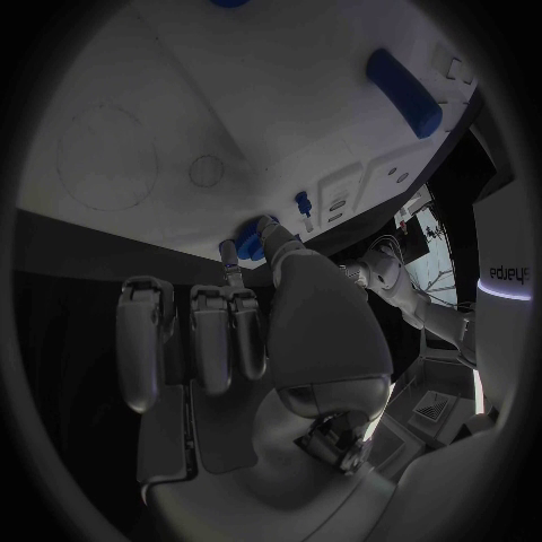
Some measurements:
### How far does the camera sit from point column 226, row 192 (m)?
About 0.111 meters from the camera.

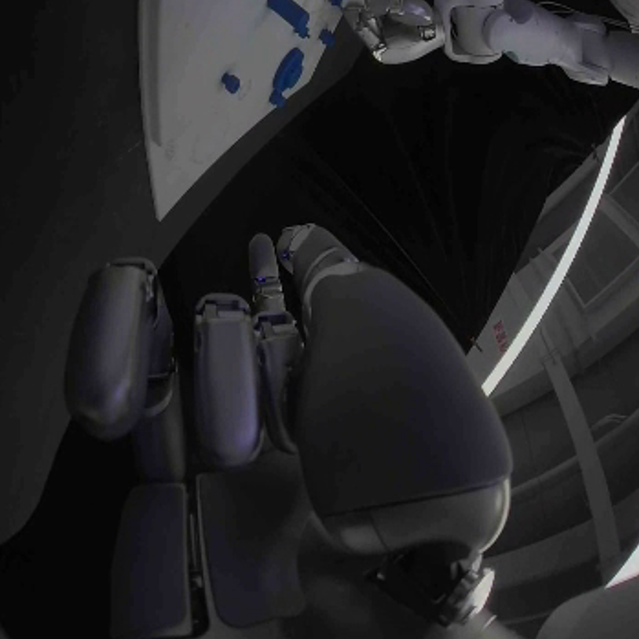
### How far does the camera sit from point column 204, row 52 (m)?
About 0.121 meters from the camera.

